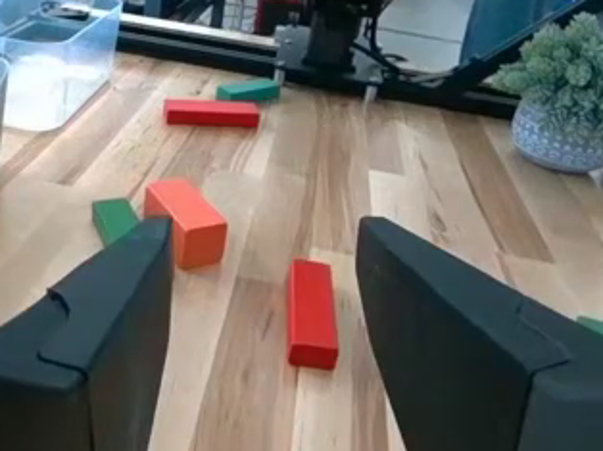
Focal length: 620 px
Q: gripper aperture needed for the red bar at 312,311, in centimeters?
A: 2.8
